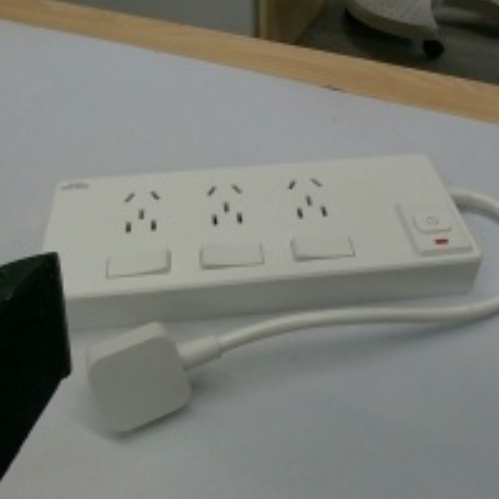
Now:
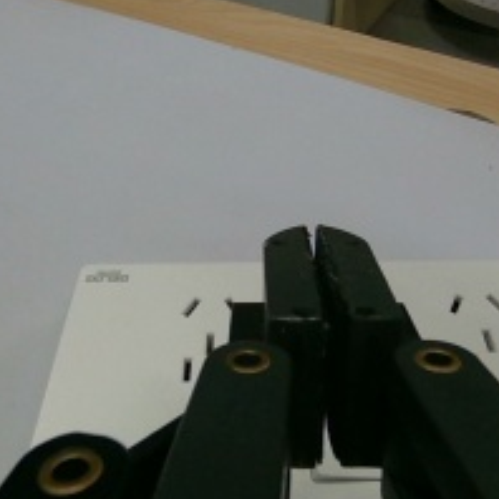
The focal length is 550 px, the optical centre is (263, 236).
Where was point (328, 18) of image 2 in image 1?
[254, 33]
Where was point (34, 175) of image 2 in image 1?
[14, 142]
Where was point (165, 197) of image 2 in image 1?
[110, 150]
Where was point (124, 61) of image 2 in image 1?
[73, 65]
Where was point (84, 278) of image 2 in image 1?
[60, 188]
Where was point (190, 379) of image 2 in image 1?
[130, 230]
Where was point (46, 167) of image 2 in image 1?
[23, 137]
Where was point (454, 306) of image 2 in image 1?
[291, 185]
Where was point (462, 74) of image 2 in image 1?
[329, 63]
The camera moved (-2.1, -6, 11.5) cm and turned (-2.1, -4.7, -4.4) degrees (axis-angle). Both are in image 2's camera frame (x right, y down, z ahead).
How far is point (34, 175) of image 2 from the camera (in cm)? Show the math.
Same point in image 1: (14, 142)
Lens distortion: small
With the camera's turn undone = (14, 142) rotated by (2.1, 4.7, 4.4) degrees = (73, 108)
Shift in y = 108 - 175 = -67 px
Pixels from centre = 108 - 236 = -128 px
Depth = (focal length × move down - pixels from centre × move ahead) / shift = (550 × (-6) - (-128) × 11.5) / (-67) = (-3300 - (-1472)) / (-67) = -1828 / (-67) = 27.3 cm
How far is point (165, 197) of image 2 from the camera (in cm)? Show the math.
Same point in image 1: (110, 150)
Lens distortion: small
With the camera's turn undone = (110, 150) rotated by (2.1, 4.7, 4.4) degrees = (164, 121)
Shift in y = 121 - 197 = -76 px
Pixels from centre = 121 - 236 = -115 px
Depth = (focal length × move down - pixels from centre × move ahead) / shift = (550 × (-6) - (-115) × 11.5) / (-76) = (-3300 - (-1322.5)) / (-76) = -1977.5 / (-76) = 26.0 cm
